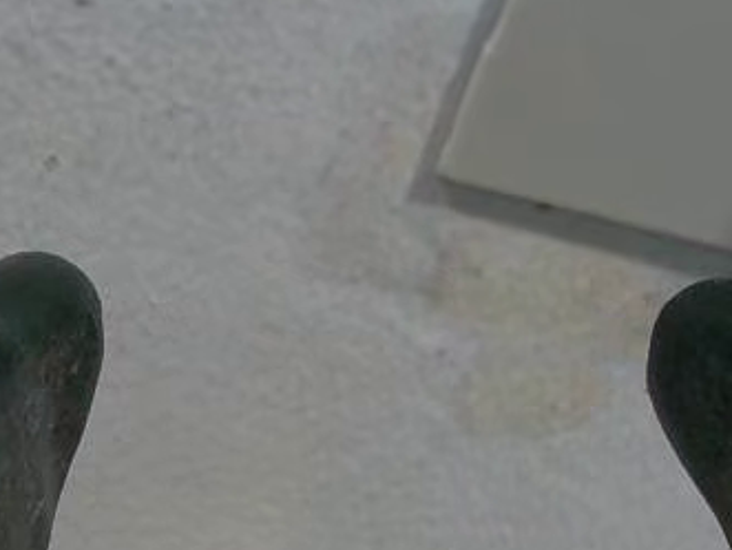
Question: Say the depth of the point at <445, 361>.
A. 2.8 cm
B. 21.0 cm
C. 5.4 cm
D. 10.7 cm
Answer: B

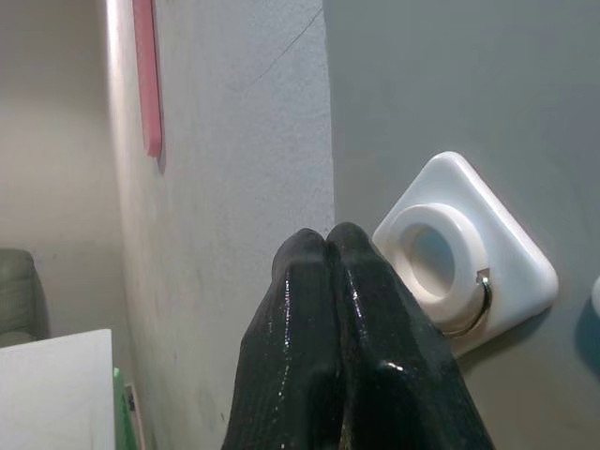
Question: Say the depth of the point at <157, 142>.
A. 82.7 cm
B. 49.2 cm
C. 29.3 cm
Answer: B

